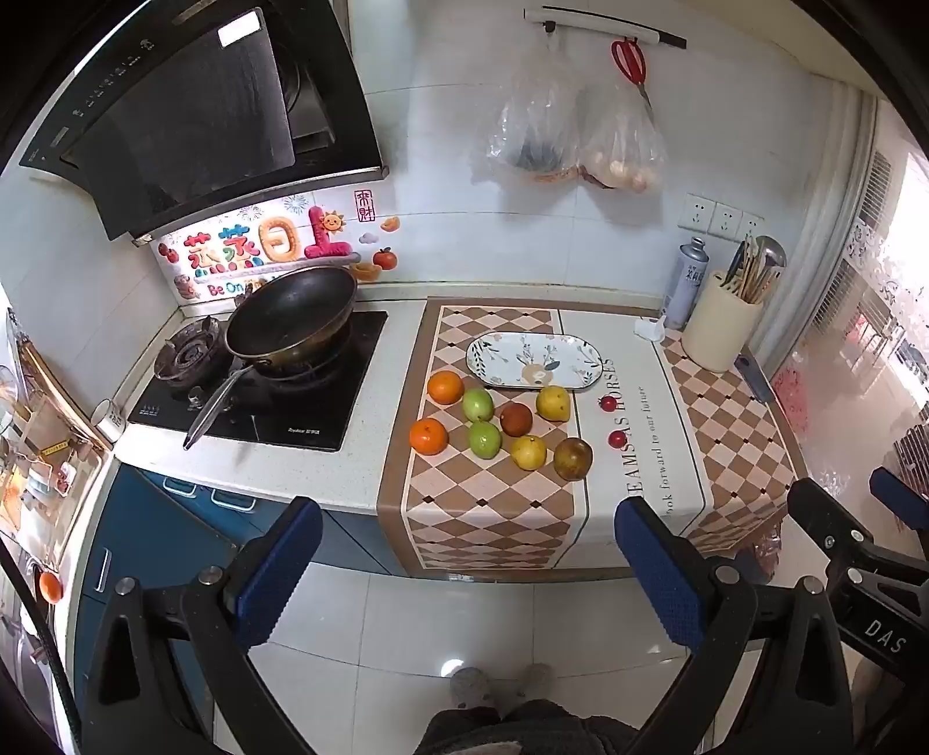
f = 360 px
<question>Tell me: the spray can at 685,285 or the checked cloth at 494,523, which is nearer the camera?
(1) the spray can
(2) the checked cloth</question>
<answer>(2)</answer>
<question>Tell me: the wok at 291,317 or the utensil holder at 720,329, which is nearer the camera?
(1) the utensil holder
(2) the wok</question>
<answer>(1)</answer>
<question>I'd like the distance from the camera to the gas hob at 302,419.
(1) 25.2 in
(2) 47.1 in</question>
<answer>(1)</answer>
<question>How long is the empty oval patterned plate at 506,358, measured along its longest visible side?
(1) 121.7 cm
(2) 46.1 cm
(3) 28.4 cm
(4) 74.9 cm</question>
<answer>(3)</answer>
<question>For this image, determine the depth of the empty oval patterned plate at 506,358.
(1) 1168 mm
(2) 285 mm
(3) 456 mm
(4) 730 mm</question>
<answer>(4)</answer>
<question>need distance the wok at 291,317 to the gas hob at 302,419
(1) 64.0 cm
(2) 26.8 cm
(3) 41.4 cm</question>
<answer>(2)</answer>
